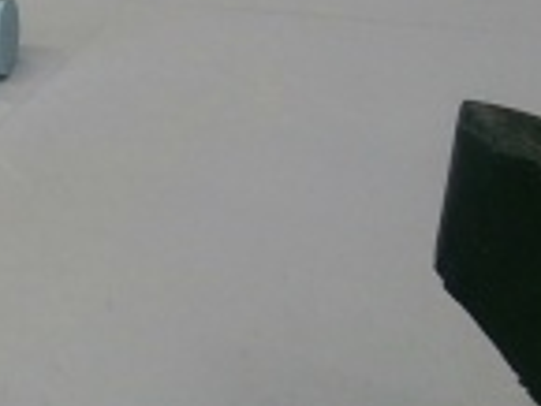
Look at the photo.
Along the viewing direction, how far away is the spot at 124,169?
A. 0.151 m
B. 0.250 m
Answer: B
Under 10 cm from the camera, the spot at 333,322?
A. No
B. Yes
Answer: A
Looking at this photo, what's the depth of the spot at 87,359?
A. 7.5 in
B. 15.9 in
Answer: A
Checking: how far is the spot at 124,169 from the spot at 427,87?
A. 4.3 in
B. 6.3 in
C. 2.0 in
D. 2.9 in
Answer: A
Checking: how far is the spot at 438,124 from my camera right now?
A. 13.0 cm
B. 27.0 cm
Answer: B
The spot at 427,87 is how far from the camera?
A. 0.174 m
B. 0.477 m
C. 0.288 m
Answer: C
